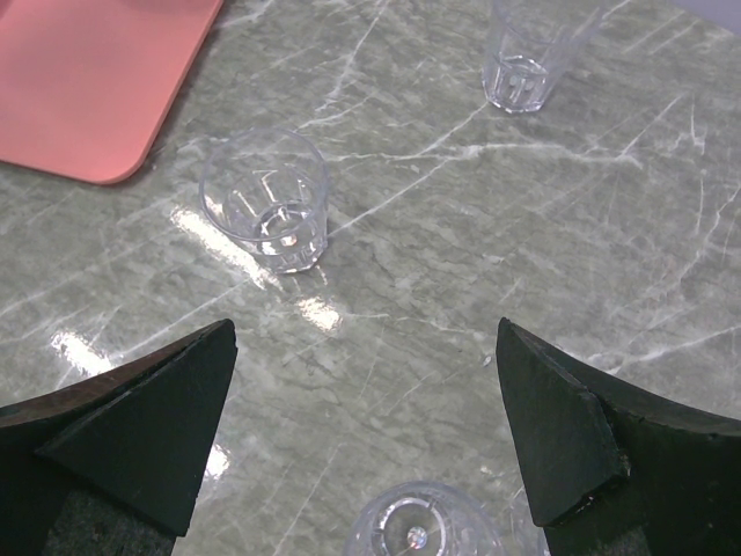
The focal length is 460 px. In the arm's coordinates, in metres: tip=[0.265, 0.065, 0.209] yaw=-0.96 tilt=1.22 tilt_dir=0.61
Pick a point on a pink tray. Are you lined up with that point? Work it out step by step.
Pink tray: pixel (94, 70)
Going straight down, the gripper lands at: (376, 392)
Offset right in the image ≈ -0.273 m
Offset up in the image ≈ 0.299 m
Image right, in the arm's axes = (cos(yaw), sin(yaw)) = (cos(-0.96), sin(-0.96)) = (0.574, -0.819)
Image up, in the arm's axes = (-sin(yaw), cos(yaw)) = (0.819, 0.574)
Move = offset right × image right + offset up × image up = -0.273 × (0.574, -0.819) + 0.299 × (0.819, 0.574) = (0.088, 0.395) m
New position = tip + move = (0.265, 0.065) + (0.088, 0.395) = (0.353, 0.460) m
Distance to move = √(0.088² + 0.395²) = 0.405 m
Lined up (within 0.02 m)? 0.405 ≥ 0.02, so no
